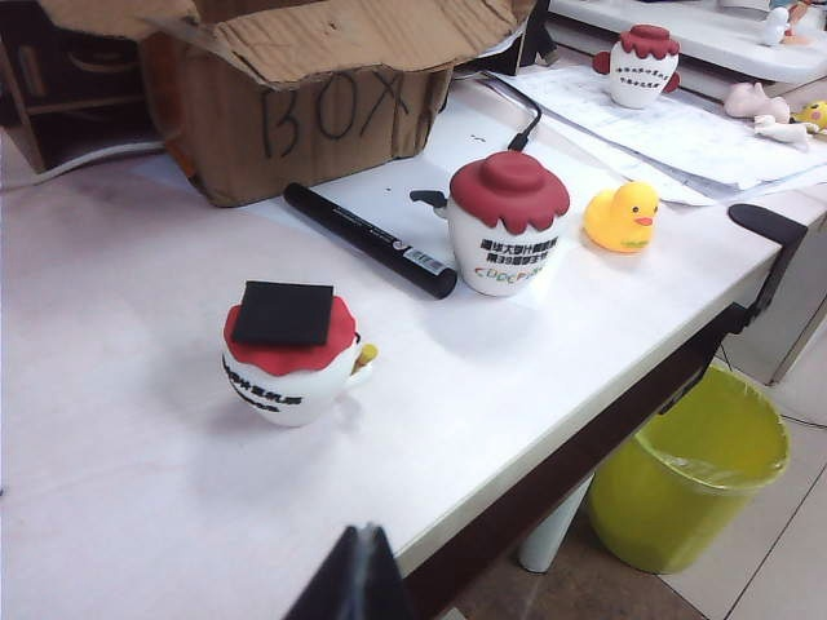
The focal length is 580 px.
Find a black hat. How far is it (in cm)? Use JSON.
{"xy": [284, 314], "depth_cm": 22.6}
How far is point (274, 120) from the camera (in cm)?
36.1
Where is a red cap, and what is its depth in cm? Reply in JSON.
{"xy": [507, 224], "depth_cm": 28.9}
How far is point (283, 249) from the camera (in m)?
0.354
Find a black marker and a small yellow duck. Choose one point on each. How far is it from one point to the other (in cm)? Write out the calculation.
Black marker: pixel (368, 238), depth ≈ 34.9 cm
Small yellow duck: pixel (620, 217), depth ≈ 37.2 cm
Offset across the image ≈ 15.8 cm
Depth offset = 37.2 - 34.9 = 2.3 cm
Straight-line distance = sqrt(offset across the image^2 + depth offset^2) = sqrt(15.8^2 + 2.3^2) = 16.0 cm
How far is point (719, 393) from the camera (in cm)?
102.4
